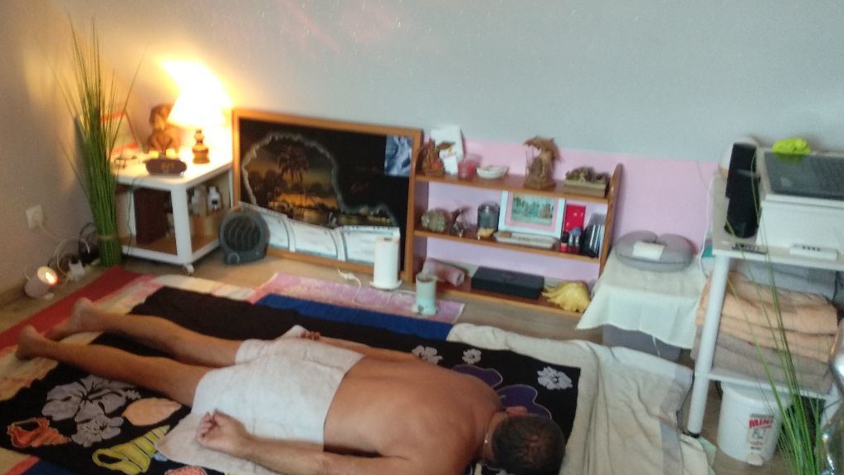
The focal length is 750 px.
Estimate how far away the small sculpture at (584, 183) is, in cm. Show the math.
Edges: (565, 174), (609, 185)
Actual size ≈ 18.4 cm
Apparent size = √((609 − 565)² + (185 − 174)²) = 45 px
Depth = focal length × actual size ÷ apparent size = 750 × 18.4 ÷ 45 = 306.7 cm
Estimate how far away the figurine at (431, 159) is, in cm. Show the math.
Edges: (431, 138), (425, 175)
Actual size ≈ 16.2 cm
Apparent size = √((431 − 425)² + (175 − 138)²) = 37 px
Depth = focal length × actual size ÷ apparent size = 750 × 16.2 ÷ 37 = 328.4 cm
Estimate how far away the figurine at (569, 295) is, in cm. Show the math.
Edges: (542, 293), (590, 299)
Actual size ≈ 20.6 cm
Apparent size = √((590 − 542)² + (299 − 293)²) = 48 px
Depth = focal length × actual size ÷ apparent size = 750 × 20.6 ÷ 48 = 321.9 cm
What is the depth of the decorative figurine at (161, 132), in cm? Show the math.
Edges: (163, 103), (163, 155)
Actual size ≈ 26.3 cm
Apparent size = 155 − 103 = 52 px
Depth = focal length × actual size ÷ apparent size = 750 × 26.3 ÷ 52 = 379.3 cm
